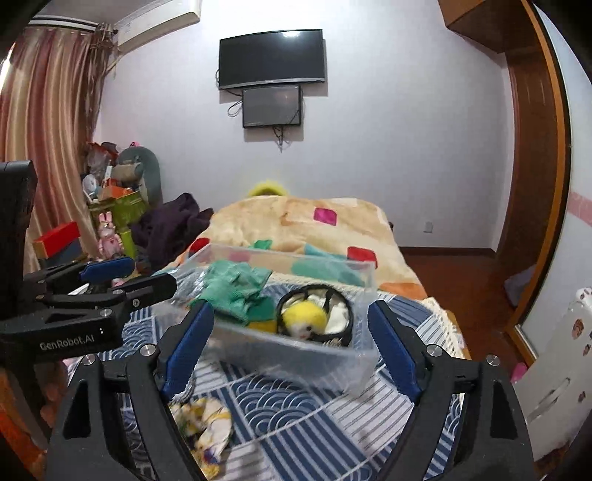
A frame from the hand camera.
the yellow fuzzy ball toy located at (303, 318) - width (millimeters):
44
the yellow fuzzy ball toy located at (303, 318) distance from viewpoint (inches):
9
